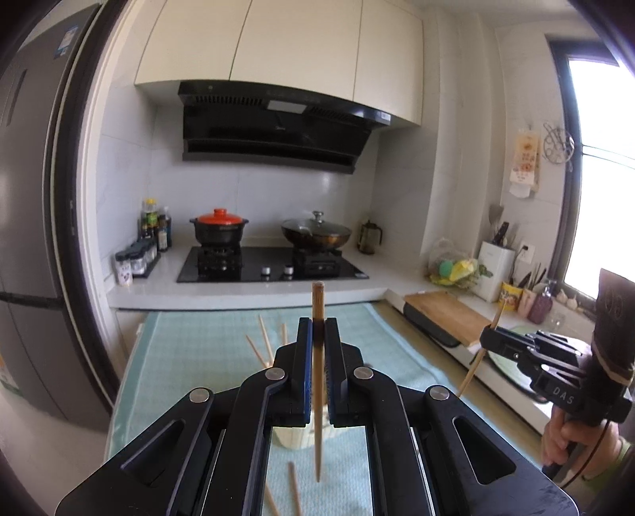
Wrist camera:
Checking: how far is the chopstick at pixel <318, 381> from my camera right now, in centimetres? 11.3 centimetres
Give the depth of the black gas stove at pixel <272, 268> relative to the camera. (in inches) 38.9 inches
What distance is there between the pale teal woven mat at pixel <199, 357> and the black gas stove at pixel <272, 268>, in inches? 20.5 inches
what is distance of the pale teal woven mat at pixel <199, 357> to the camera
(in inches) 20.8 inches
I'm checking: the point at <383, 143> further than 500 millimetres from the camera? Yes
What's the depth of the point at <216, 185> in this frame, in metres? 1.138 metres
